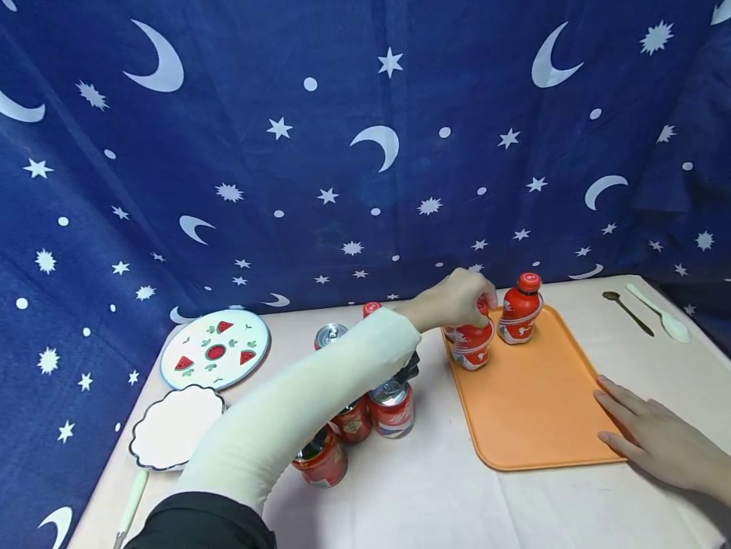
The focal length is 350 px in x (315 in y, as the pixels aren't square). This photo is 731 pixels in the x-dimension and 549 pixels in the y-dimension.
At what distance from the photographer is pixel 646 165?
528 mm

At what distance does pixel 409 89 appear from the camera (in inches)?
15.55

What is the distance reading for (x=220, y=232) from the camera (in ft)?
1.78

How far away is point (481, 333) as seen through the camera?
530 mm

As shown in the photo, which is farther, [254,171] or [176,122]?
[254,171]

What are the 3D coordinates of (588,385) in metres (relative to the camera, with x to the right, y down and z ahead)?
(0.353, 0.195, 0.558)

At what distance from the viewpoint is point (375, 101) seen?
15.79 inches

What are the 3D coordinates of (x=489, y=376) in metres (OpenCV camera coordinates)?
(0.207, 0.189, 0.591)

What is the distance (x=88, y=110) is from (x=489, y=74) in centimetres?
45.7

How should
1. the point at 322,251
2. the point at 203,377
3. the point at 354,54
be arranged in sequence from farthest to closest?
the point at 203,377 > the point at 322,251 > the point at 354,54

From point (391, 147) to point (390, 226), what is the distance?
141 mm

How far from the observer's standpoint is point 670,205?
0.56 meters

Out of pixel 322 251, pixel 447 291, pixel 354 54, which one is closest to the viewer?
pixel 354 54

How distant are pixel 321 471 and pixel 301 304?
1.207ft

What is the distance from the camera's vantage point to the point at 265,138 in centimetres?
42.0

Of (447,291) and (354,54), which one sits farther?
(447,291)

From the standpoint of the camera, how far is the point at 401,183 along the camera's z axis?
0.49 metres

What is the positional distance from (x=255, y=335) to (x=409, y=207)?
42.1 cm

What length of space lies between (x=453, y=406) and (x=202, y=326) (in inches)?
20.77

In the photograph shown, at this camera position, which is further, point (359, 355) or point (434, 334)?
point (434, 334)

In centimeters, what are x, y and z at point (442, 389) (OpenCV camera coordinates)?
(13.0, 21.5, 59.5)

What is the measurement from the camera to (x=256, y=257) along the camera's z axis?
0.59m

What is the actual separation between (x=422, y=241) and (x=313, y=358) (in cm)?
30.7
